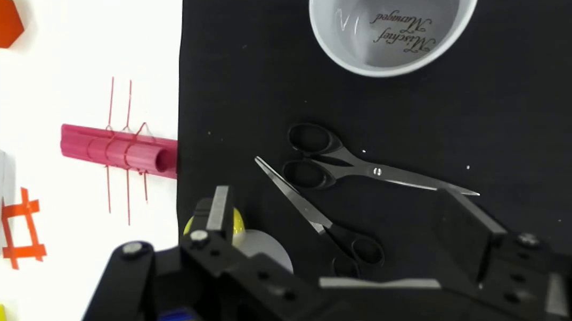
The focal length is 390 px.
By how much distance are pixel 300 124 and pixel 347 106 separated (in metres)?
0.04

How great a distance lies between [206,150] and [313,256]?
0.494 feet

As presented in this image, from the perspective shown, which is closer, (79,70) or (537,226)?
(537,226)

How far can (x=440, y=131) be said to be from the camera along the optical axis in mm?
310

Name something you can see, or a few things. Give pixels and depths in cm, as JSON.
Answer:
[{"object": "black mat", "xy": [233, 96], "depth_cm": 37.8}, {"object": "pink roll", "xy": [115, 149], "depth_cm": 42.0}]

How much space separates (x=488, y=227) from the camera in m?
0.12

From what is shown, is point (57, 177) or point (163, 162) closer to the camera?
point (163, 162)

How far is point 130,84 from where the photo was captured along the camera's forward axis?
43.5cm

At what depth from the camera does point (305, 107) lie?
35.1 cm

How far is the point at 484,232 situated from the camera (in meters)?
0.12

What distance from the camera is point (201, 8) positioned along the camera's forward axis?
1.254 feet

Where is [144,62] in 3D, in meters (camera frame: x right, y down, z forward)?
(-0.157, -0.109, 0.423)

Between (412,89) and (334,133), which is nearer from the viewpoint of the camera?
(412,89)

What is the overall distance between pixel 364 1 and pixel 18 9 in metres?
0.48

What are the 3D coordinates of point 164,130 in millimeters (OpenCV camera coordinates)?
(-134, -33, 421)

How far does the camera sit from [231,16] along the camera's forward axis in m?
0.37

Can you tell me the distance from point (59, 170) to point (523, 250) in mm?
537

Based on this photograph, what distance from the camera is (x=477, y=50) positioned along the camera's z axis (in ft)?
0.96
